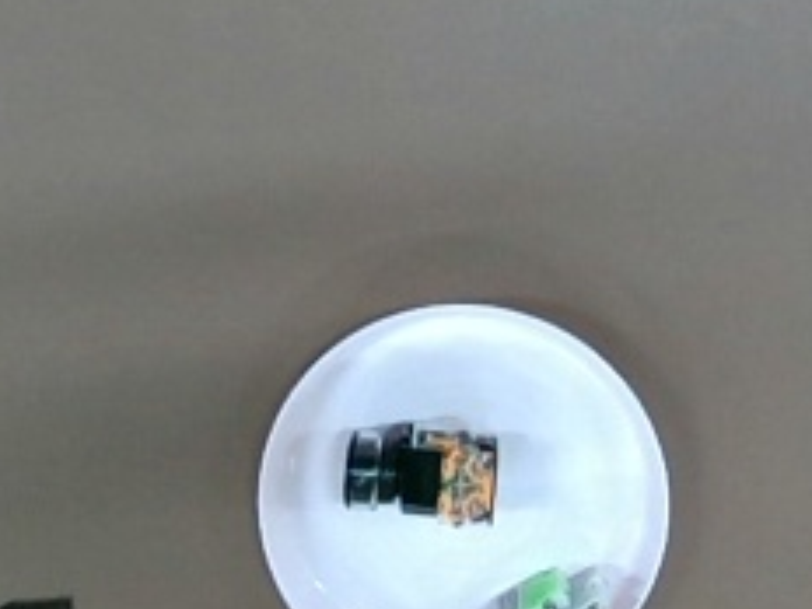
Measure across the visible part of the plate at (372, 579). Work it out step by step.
Real size ≈ 18.3 cm
Edge pixels: (260, 504), (666, 504)
Apparent size = 666 - 260 = 406 px
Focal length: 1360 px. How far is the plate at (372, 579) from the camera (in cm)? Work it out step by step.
Distance = focal length × real size / apparent size = 1360 × 18.3 / 406 = 61.3 cm
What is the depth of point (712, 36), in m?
0.606
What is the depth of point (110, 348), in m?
0.620
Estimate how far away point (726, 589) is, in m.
0.626
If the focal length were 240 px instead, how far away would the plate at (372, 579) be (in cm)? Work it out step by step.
Distance = focal length × real size / apparent size = 240 × 18.3 / 406 = 10.8 cm
